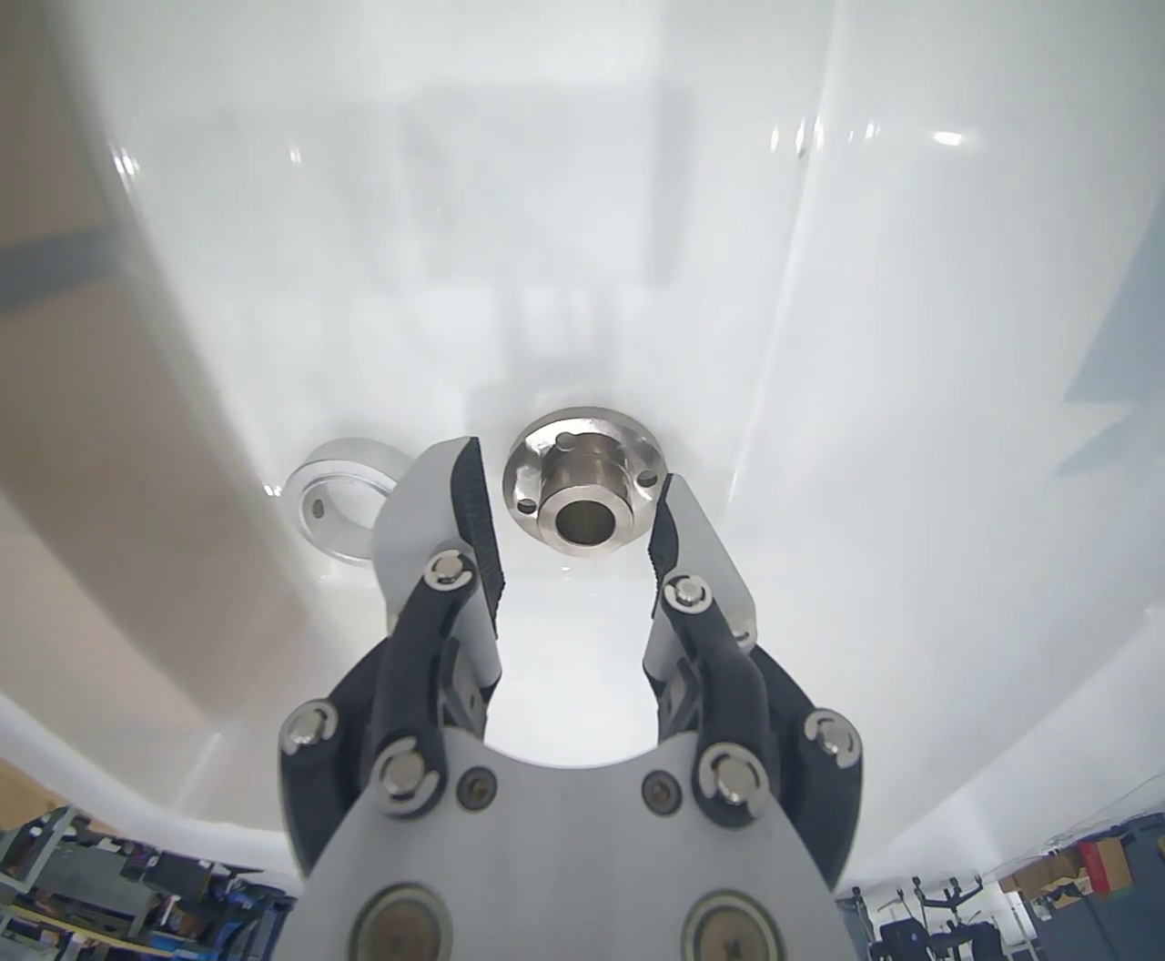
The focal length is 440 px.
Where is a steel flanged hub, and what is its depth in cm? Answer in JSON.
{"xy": [584, 497], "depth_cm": 12.4}
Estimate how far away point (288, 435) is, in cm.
14.1
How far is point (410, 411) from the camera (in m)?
0.137
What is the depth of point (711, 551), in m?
0.101
